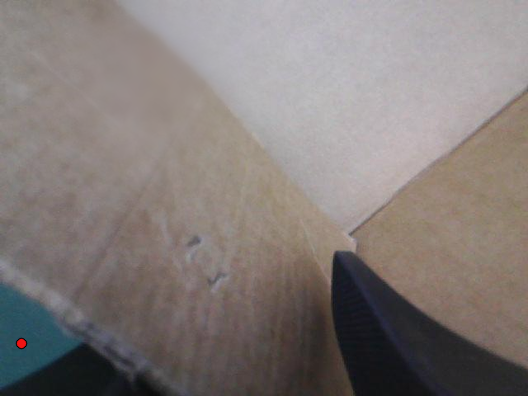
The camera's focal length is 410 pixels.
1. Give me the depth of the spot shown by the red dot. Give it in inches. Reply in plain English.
Estimated at 7.6 inches.
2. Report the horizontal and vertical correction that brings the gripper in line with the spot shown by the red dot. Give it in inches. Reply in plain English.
Just 4.4 inches to the left and 2.7 inches down.
